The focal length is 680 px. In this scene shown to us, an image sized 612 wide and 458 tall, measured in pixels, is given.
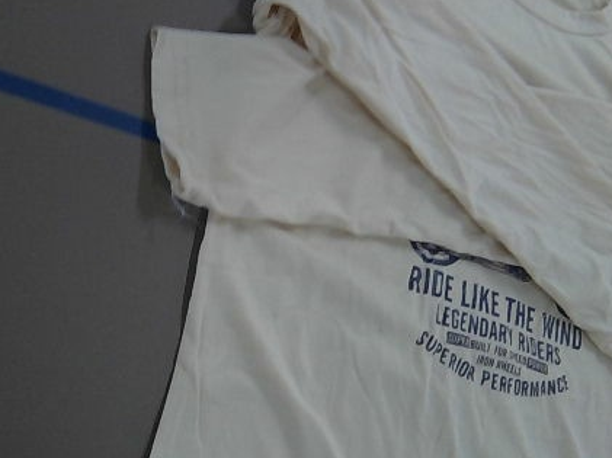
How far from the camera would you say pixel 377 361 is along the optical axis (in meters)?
0.388

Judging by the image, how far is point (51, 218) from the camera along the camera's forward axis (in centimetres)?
30.6

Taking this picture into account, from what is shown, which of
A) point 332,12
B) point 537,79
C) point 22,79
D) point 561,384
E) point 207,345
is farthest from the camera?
point 537,79

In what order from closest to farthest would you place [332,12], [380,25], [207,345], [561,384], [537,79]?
[207,345], [332,12], [380,25], [561,384], [537,79]

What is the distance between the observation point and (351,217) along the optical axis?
0.389m

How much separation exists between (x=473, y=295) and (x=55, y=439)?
10.36 inches

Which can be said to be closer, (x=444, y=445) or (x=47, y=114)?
(x=47, y=114)

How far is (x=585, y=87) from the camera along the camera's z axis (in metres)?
0.521

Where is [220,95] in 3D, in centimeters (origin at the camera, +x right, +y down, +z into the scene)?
(-4.5, -7.1, 35.7)

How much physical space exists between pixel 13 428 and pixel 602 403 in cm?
38.8

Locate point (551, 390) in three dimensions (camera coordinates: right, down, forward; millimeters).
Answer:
(162, 107, 456)

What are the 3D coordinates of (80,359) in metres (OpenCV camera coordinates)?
(-0.104, 0.060, 0.303)

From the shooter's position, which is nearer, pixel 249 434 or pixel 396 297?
pixel 249 434

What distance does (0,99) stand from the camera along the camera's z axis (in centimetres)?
30.2

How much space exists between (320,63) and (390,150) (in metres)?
0.067

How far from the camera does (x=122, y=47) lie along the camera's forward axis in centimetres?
33.6

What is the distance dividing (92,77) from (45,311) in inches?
4.55

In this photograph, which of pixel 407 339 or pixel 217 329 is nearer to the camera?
pixel 217 329

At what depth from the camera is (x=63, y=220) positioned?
0.308 meters

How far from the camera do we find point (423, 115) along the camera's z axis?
0.425 meters

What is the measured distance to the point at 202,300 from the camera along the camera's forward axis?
1.108 feet

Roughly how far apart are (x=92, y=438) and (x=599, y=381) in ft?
1.158

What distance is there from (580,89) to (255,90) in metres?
0.275
